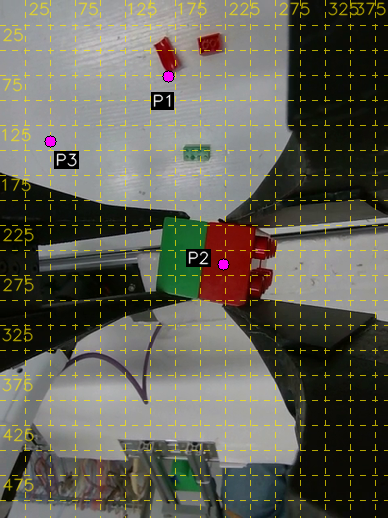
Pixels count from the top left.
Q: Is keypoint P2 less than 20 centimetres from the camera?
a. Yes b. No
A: a. Yes
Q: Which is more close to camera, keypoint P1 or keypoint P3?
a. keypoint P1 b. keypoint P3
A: a. keypoint P1
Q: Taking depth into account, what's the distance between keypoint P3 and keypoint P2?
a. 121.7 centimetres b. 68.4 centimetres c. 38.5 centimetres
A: c. 38.5 centimetres
